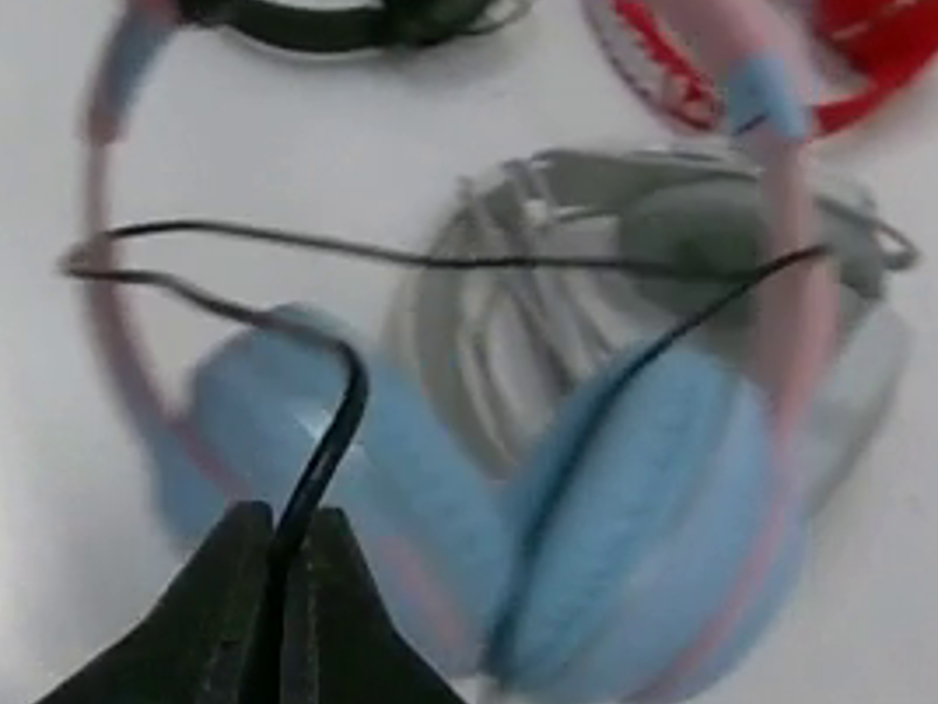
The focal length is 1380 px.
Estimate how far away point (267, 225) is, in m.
0.615
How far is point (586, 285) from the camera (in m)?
0.641
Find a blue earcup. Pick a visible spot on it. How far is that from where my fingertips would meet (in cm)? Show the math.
Where the fingertips would meet: at (284, 534), depth: about 14.9 cm
Blue earcup: at (624, 593), depth: about 30.3 cm
Forward = object depth - fingertip depth = 30.3 - 14.9 = 15.4 cm
Right of the fingertips: about 6.9 cm
Down from the fingertips: about 3.3 cm
Distance = sqrt(forward^2 + right^2 + down^2) = sqrt(15.4^2 + 6.9^2 + 3.3^2) = 17.2 cm
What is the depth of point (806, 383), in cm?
34.6
